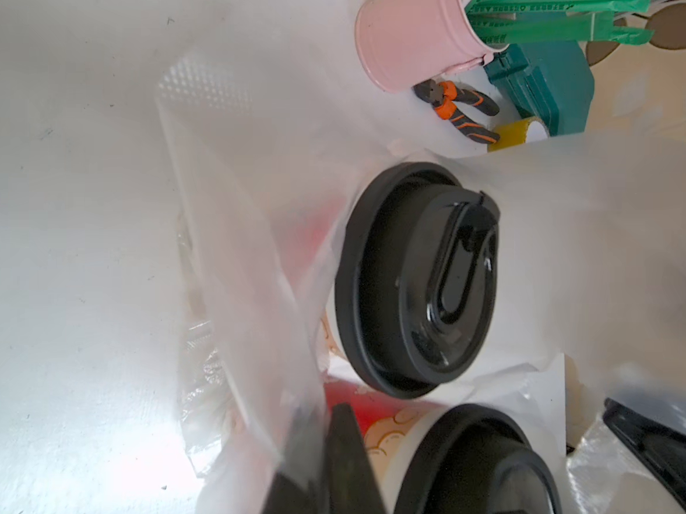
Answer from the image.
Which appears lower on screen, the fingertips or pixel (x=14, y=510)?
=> Pixel (x=14, y=510)
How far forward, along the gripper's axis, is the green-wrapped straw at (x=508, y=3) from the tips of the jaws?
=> 12.2 inches
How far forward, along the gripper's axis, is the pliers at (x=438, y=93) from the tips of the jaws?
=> 15.1 inches
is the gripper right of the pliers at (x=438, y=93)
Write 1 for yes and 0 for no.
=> 0
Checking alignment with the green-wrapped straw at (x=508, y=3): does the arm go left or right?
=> Right
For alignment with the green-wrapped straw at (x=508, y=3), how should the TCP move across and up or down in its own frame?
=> 6.2 inches to the right / 3.2 inches up
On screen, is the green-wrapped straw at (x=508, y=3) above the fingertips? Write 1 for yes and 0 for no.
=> 1
